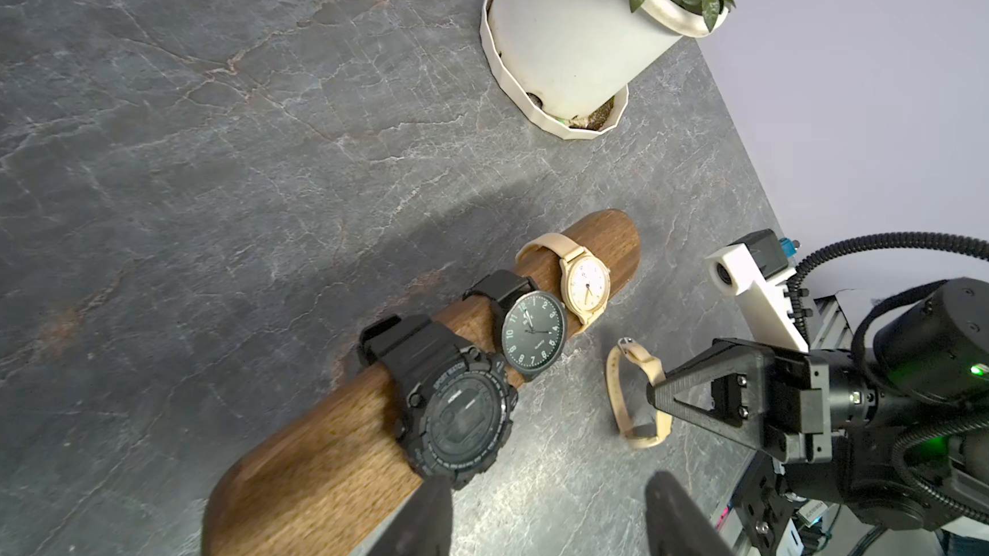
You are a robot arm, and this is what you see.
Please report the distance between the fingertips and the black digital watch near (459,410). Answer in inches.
2.8 inches
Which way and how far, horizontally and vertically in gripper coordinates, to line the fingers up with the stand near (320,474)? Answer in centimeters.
8.0 centimeters left; 3.5 centimeters down
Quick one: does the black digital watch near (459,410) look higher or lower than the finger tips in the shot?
higher
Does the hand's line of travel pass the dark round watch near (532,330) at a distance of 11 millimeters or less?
no
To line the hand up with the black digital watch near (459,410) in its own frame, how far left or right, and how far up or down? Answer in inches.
1.3 inches left; 1.1 inches down
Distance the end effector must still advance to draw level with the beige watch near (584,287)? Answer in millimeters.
130 millimeters
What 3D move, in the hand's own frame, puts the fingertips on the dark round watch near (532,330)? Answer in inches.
0.2 inches left; 0.8 inches down; 3.9 inches forward
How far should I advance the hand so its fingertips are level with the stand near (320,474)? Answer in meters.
0.033 meters
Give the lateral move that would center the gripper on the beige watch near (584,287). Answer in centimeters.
2.4 centimeters right
